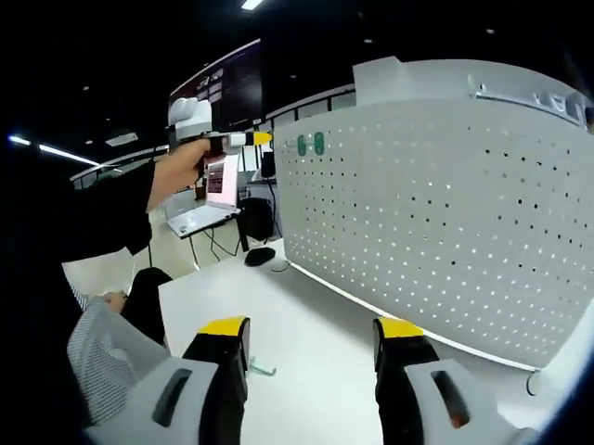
What is the range offset of the spot at pixel 279,321 behind the spot at pixel 401,220? Use centimeters.
Answer: 8.3 cm.
Distance of the spot at pixel 250,373 from the lens? Use centimeters.
Answer: 23.4 cm.
what depth is the spot at pixel 233,149 at
Use centimeters.
Answer: 30.1 cm.
Can you tell how far the spot at pixel 172,330 is from the camera? Use centimeters.
Answer: 29.8 cm.
Estimate the distance that separates the spot at pixel 376,91 and the spot at pixel 172,330. Use centimeters.
Answer: 323.5 cm.
The spot at pixel 220,152 is how far from the camera? Use centimeters.
Answer: 30.1 cm.
Give the 3D distance separating the spot at pixel 220,152 and the spot at pixel 250,373. Use centimeters.
Answer: 37.1 cm.
Depth to the spot at pixel 376,91, please. Use centimeters.
Answer: 225.5 cm.
